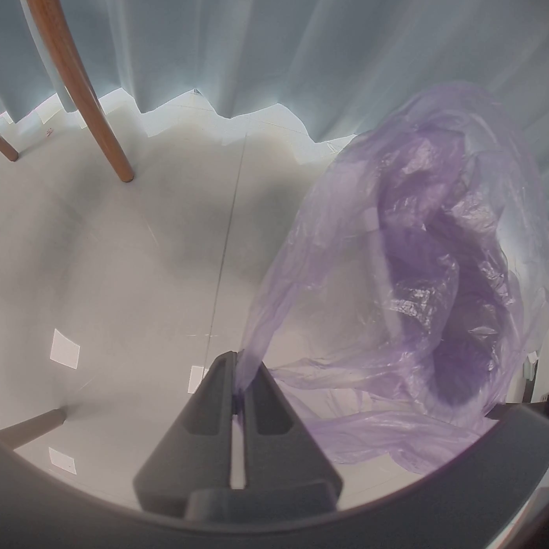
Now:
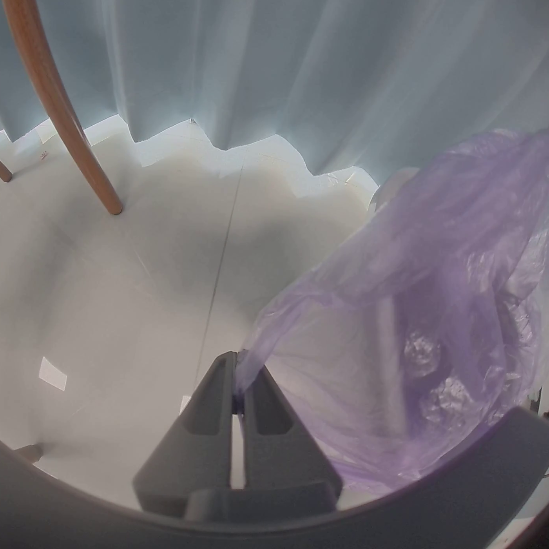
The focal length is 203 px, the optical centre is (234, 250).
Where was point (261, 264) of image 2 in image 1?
[266, 226]
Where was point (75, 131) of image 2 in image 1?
[91, 101]
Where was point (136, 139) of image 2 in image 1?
[142, 110]
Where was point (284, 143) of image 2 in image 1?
[286, 112]
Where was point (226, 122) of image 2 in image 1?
[231, 91]
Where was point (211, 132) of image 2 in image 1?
[215, 102]
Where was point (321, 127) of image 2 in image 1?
[322, 97]
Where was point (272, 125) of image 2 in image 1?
[275, 95]
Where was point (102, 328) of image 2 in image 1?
[119, 289]
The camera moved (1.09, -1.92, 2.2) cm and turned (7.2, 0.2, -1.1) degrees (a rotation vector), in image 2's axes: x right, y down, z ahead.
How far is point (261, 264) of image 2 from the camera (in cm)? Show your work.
Same point in image 1: (266, 226)
Lens distortion: small
With the camera's turn undone = (266, 226) rotated by (-7.2, -0.2, 1.1) degrees = (265, 252)
Disparity in y = 252 - 264 = -12 px
Pixels from centre = 252 - 250 = 2 px
Depth = (focal length * move down - pixels from centre * move ahead) / disparity = (203 * (-1.92) - 2 * 2.2) / (-12) = (-389.76 - 4.4) / (-12) = -394.16 / (-12) = 32.8 cm
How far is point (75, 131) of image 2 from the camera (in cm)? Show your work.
Same point in image 1: (91, 101)
Lens distortion: too large to triangulate
Depth by eye: about 16.5 cm
